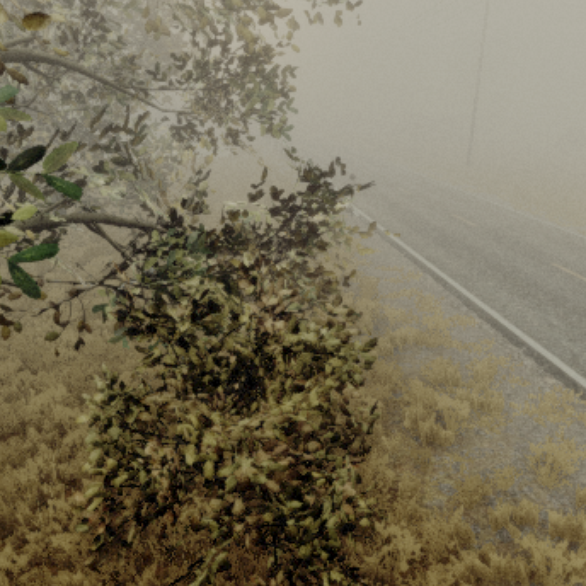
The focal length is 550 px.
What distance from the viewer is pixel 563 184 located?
30.8 m

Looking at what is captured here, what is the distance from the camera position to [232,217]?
250 inches

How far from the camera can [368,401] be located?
8386 mm

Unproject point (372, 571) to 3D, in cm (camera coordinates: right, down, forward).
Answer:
(86, 296, 556)

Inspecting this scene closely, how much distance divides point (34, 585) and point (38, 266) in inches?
438

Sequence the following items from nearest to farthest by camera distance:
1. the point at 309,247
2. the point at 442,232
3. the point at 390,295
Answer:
the point at 309,247 < the point at 390,295 < the point at 442,232

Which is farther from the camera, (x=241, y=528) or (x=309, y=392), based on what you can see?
(x=309, y=392)

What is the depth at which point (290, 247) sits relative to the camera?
8.31 m

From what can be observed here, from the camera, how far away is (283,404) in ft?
15.4

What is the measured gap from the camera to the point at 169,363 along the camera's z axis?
16.9 ft

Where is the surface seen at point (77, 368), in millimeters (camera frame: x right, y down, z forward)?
(-3430, 1268, 9276)

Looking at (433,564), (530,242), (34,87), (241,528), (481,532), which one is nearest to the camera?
(241,528)

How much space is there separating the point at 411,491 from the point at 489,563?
4.81 feet

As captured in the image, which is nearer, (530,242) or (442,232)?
(530,242)

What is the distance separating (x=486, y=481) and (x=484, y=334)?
5660 mm

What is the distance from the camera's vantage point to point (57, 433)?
27.9ft

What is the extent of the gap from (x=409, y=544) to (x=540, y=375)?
5.53 meters

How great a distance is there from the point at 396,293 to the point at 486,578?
900 centimetres

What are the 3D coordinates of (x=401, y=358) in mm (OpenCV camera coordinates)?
(2199, 1322, 10573)

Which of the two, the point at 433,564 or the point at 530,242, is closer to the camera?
the point at 433,564

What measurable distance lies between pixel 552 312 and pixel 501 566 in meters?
8.05
